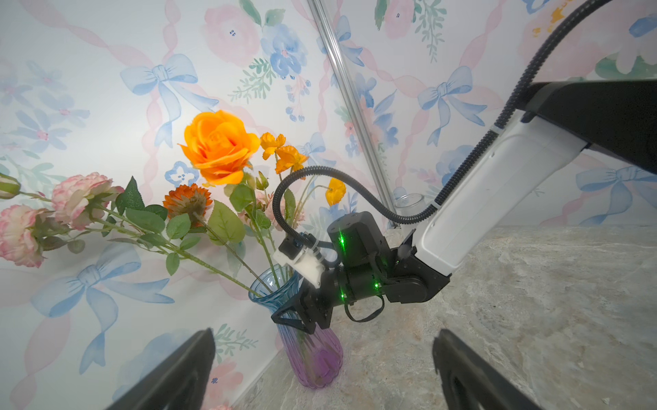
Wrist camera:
**Question:** What's the distance from my viewpoint to the spot at [369, 160] (centimeters)?
**Answer:** 87.1 cm

**Question:** Is the spot at [445, 168] set back farther from the camera than the spot at [585, 72]? Reply YES or NO.
**Answer:** YES

**Question:** If you stretched a string from the spot at [338, 242] straight to the spot at [585, 72], how long would it be (centimeters)?
**Answer:** 58.7 cm

**Question:** depth from camera for the spot at [396, 210]
I need it in centimeters.
**Answer:** 92.9 cm

**Question:** How far is the spot at [338, 242] from where the picture was taken (centimeters)?
**Answer:** 32.9 cm

**Question:** In this picture, how far from the camera is the spot at [104, 156] (centimeters)?
**Answer:** 42.7 cm

**Question:** Depth estimate for the spot at [483, 345], please. I need it in centimeters.
**Answer:** 38.6 cm

**Question:** What's the length of the vector from the spot at [483, 345] to the spot at [104, 156] (centimeters)?
**Answer:** 74.4 cm

